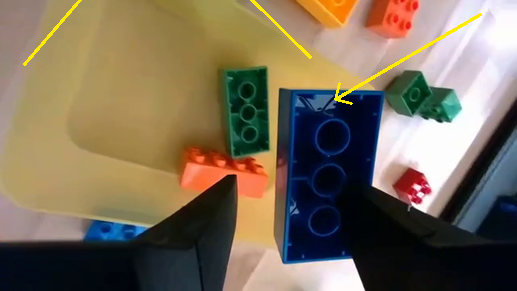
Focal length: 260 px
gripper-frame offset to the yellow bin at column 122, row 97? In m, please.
0.103m left, 0.024m up, 0.082m forward
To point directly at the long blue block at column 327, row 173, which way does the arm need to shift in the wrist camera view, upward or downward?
Up
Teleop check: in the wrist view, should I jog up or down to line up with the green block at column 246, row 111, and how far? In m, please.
0.012m up
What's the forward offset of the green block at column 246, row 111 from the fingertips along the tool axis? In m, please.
0.095m
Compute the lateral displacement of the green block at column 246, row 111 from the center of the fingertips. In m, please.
0.019m left
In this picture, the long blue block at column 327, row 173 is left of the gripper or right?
Right
